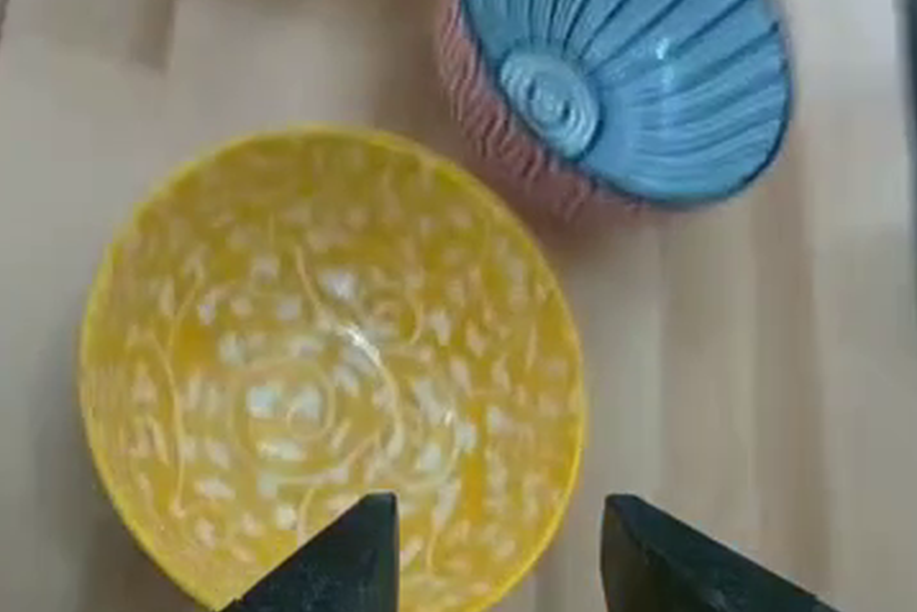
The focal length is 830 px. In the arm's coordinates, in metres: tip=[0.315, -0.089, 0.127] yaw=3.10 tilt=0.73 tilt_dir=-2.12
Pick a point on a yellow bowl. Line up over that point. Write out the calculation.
Yellow bowl: pixel (336, 395)
Where the gripper would land: (275, 575)
Offset right in the picture ≈ 0.012 m
Offset up in the picture ≈ 0.049 m
Picture right, in the arm's axes = (cos(yaw), sin(yaw)) = (cos(3.10), sin(3.10)) = (-0.999, 0.042)
Picture up, in the arm's axes = (-sin(yaw), cos(yaw)) = (-0.042, -0.999)
Move = offset right · picture right + offset up · picture up = 0.012 · (-0.999, 0.042) + 0.049 · (-0.042, -0.999) = (-0.014, -0.048) m
Target = tip + move = (0.315, -0.089) + (-0.014, -0.048) = (0.301, -0.137) m
Distance to move = √((-0.014)² + (-0.048)²) = 0.050 m
Lined up before the move (within 0.02 m)? 0.050 ≥ 0.02, so no
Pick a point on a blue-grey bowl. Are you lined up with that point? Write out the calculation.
Blue-grey bowl: pixel (623, 44)
Where the gripper would land: (275, 575)
Offset right in the picture ≈ 0.113 m
Offset up in the picture ≈ 0.187 m
Picture right, in the arm's axes = (cos(yaw), sin(yaw)) = (cos(3.10), sin(3.10)) = (-0.999, 0.042)
Picture up, in the arm's axes = (-sin(yaw), cos(yaw)) = (-0.042, -0.999)
Move = offset right · picture right + offset up · picture up = 0.113 · (-0.999, 0.042) + 0.187 · (-0.042, -0.999) = (-0.121, -0.182) m
Target = tip + move = (0.315, -0.089) + (-0.121, -0.182) = (0.194, -0.271) m
Distance to move = √((-0.121)² + (-0.182)²) = 0.219 m
Lined up (within 0.02 m)? 0.219 ≥ 0.02, so no
